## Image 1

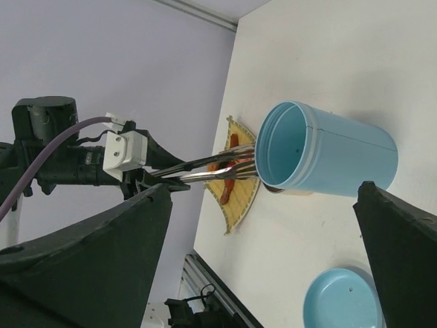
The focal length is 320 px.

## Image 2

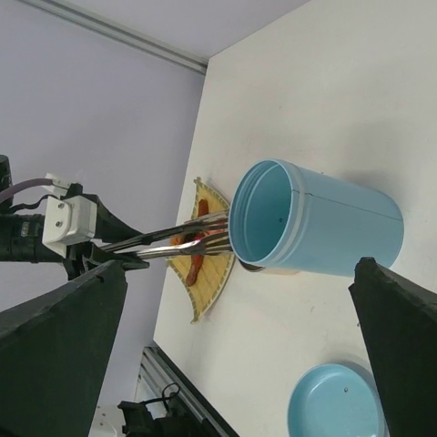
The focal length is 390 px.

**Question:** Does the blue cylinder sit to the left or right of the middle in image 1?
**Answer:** right

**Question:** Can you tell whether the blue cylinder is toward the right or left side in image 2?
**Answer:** right

